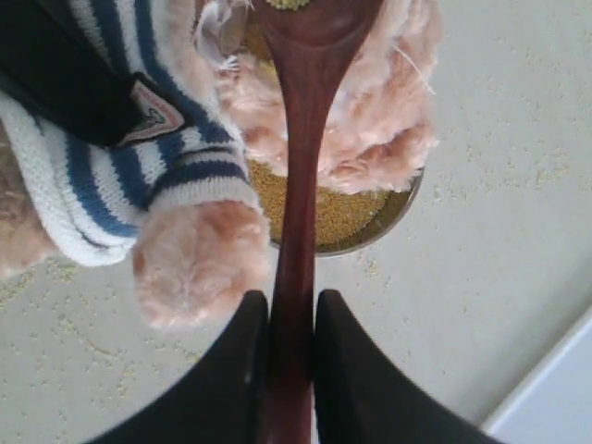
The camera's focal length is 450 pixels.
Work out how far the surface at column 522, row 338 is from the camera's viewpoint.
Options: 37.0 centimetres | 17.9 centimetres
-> 37.0 centimetres
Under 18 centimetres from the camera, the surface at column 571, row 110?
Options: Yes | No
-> No
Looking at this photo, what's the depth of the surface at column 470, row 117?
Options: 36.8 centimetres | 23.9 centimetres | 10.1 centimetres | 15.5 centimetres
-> 36.8 centimetres
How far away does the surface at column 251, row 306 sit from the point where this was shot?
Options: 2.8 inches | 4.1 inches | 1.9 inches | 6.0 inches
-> 4.1 inches
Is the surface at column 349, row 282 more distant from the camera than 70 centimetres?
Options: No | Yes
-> No
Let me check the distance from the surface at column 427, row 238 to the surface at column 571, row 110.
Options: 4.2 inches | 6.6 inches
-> 6.6 inches
